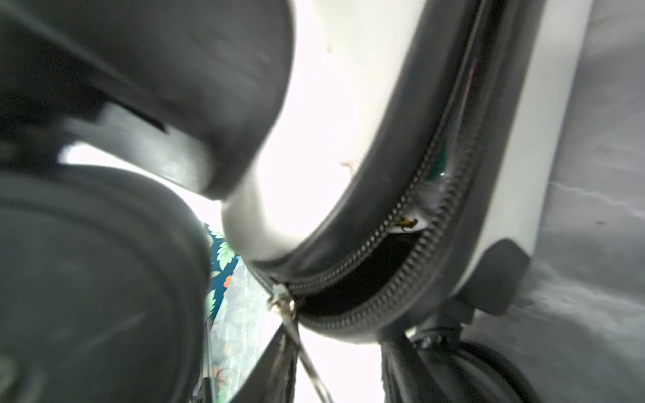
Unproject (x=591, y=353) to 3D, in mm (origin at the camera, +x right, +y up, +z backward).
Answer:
(104, -62, -93)

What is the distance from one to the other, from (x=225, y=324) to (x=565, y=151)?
0.60 m

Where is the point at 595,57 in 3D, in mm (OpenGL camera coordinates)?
(145, 72, -126)

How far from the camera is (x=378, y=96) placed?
2.21 inches

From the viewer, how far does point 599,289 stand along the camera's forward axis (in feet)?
0.32

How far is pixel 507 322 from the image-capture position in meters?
0.12

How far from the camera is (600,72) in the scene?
0.12 meters

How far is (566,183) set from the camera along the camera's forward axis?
0.389ft

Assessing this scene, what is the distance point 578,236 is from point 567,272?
0.02 meters

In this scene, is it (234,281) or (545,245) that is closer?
(545,245)

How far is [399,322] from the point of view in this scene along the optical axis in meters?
0.07

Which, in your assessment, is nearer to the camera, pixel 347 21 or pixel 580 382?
pixel 347 21

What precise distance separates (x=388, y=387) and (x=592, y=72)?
0.602 feet

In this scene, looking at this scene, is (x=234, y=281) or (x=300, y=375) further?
(x=234, y=281)

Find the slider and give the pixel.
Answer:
(281, 302)

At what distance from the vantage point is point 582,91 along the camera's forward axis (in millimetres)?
126

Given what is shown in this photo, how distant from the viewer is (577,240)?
0.11m

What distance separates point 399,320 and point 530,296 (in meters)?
0.09
